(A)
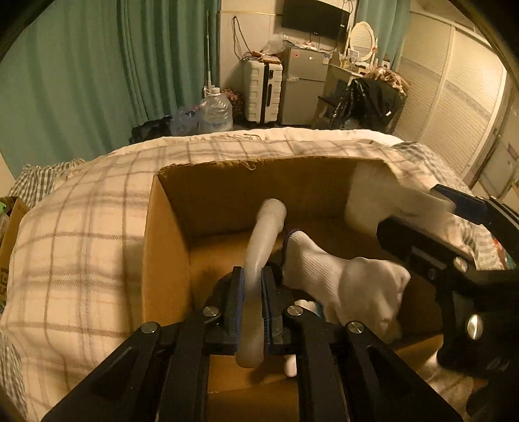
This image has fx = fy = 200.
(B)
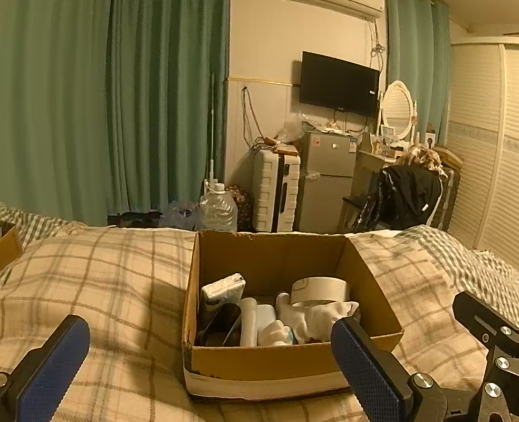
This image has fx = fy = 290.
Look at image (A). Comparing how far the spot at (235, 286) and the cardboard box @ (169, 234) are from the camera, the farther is the cardboard box @ (169, 234).
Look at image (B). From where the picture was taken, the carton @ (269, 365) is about 22.8 cm away.
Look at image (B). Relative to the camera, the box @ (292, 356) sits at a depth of 22.9 cm.
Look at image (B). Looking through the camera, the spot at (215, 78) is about 215.0 cm away.
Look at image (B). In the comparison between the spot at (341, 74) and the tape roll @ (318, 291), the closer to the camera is the tape roll @ (318, 291).
